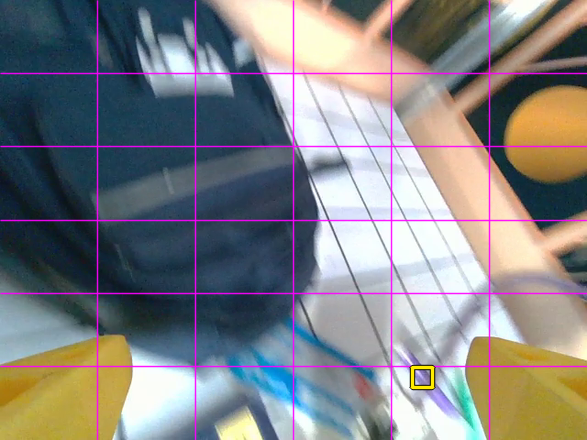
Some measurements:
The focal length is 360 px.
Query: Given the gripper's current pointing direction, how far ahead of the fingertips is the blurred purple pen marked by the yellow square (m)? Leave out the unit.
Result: 0.244
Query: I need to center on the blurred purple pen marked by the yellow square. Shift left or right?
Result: right
